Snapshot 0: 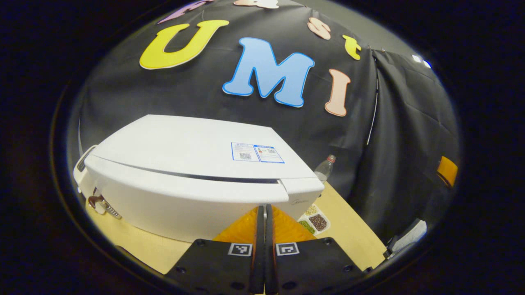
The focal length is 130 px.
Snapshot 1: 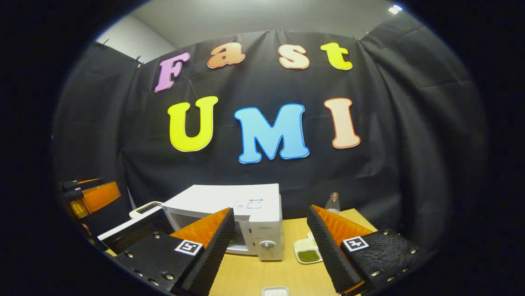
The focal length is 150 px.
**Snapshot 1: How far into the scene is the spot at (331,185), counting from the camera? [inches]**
Roughly 26 inches from the viewpoint.

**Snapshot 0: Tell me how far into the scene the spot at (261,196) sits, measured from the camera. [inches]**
Maybe 5 inches.

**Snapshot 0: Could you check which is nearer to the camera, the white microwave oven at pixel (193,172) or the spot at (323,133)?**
The white microwave oven at pixel (193,172), by the look of it.

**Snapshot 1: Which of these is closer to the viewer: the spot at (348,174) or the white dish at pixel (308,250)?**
Looks like the white dish at pixel (308,250).

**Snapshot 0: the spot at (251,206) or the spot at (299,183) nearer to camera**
The nearer one is the spot at (251,206).

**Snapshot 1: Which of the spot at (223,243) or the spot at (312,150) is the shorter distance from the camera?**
That would be the spot at (223,243).

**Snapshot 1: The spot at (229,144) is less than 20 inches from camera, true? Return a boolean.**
false

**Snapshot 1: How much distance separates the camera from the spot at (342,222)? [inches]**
The depth is 4 inches.

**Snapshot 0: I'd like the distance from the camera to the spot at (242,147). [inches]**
That's 9 inches.

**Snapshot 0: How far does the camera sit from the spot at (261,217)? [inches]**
Depth: 4 inches.

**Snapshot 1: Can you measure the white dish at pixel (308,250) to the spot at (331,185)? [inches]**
Close to 15 inches.

